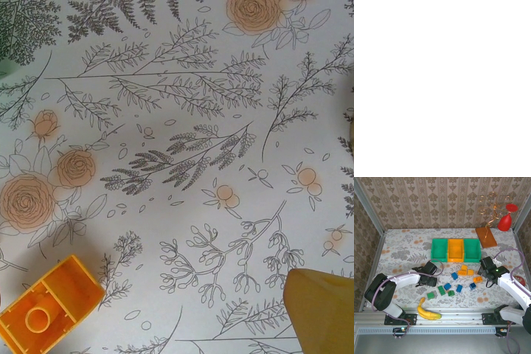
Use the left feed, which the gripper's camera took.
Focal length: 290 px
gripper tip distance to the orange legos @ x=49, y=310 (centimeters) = 9.0
